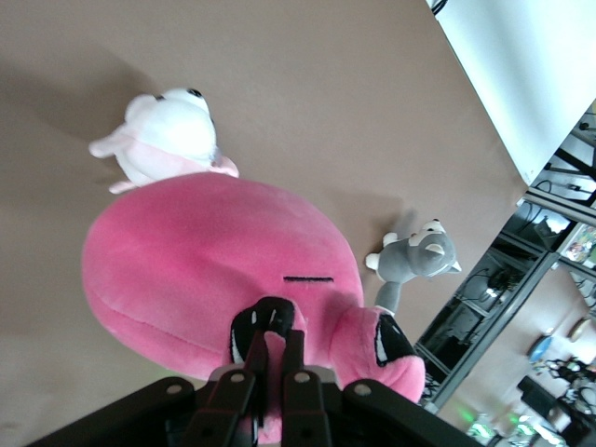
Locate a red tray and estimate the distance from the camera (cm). I can't see the red tray here.
